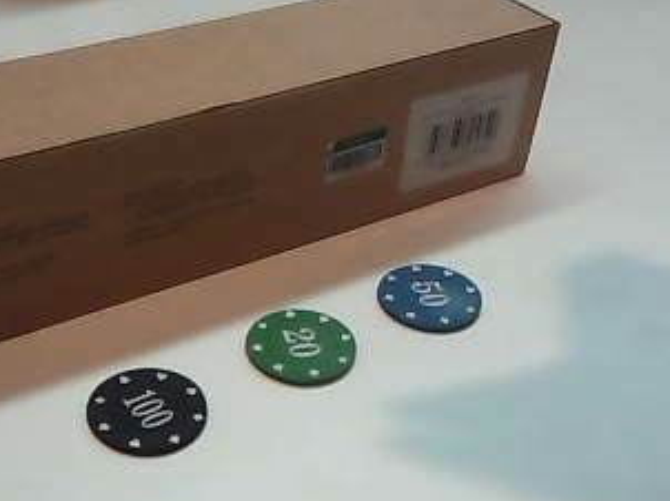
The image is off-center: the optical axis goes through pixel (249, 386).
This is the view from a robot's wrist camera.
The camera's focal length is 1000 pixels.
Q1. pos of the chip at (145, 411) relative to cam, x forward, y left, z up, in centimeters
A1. (32.0, 3.3, -0.8)

